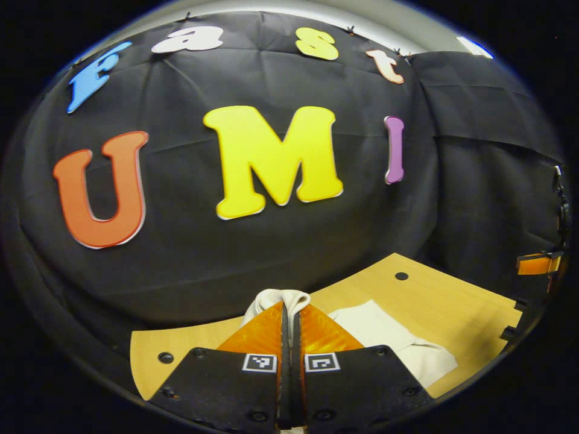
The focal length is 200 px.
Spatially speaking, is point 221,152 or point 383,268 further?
point 383,268

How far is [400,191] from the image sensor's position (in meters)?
0.69

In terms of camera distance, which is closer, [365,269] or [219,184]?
[219,184]

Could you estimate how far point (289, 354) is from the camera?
0.227 ft

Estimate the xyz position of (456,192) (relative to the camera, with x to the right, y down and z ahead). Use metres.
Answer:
(0.842, -0.148, 0.692)

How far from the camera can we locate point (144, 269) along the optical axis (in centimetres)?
36.2

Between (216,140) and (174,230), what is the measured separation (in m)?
0.25

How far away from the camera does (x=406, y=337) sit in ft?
1.08

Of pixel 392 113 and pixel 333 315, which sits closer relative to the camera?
pixel 333 315

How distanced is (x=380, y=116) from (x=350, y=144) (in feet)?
0.70

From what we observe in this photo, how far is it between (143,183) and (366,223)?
67.6 centimetres

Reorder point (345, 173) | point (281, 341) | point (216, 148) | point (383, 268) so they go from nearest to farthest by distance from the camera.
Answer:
point (281, 341)
point (216, 148)
point (345, 173)
point (383, 268)

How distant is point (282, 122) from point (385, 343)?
67.3cm

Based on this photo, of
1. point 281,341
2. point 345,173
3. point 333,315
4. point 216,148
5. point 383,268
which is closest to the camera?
point 281,341

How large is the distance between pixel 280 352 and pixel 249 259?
0.42 metres

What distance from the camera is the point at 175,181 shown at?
1.210ft

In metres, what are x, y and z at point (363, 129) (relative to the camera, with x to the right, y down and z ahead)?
(0.234, -0.318, 0.526)

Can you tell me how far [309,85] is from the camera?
0.43 m

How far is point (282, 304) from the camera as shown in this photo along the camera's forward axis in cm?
12.8

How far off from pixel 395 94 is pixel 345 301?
0.94 meters

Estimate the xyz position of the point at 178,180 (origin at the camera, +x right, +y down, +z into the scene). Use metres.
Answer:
(-0.246, -0.093, 0.371)

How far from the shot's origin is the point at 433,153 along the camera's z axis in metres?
0.76

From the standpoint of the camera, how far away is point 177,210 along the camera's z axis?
1.250 ft
